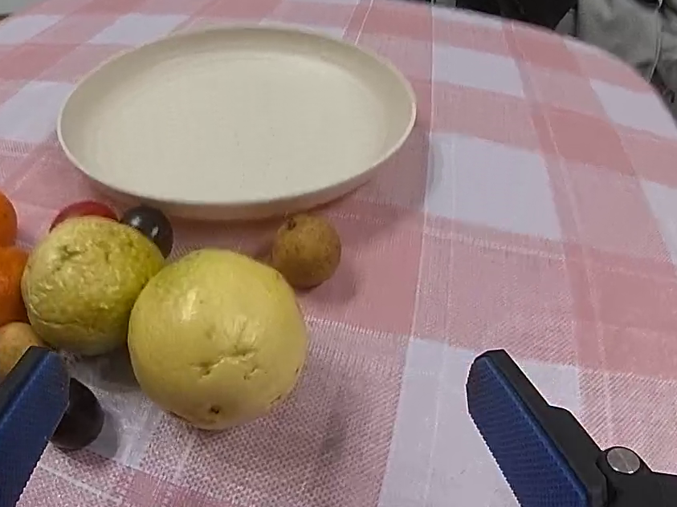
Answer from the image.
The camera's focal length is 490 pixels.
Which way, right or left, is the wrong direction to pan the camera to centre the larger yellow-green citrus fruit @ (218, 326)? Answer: right
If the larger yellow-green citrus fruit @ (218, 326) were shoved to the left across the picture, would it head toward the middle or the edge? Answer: the edge
